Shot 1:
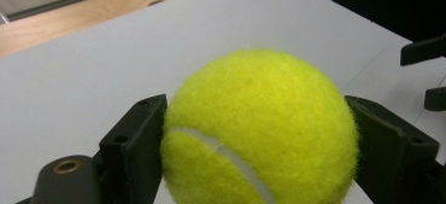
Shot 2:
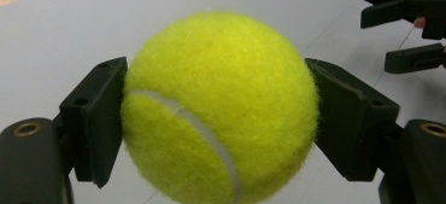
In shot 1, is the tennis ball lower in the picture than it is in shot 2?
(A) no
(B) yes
(B) yes
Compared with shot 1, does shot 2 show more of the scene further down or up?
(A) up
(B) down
(B) down
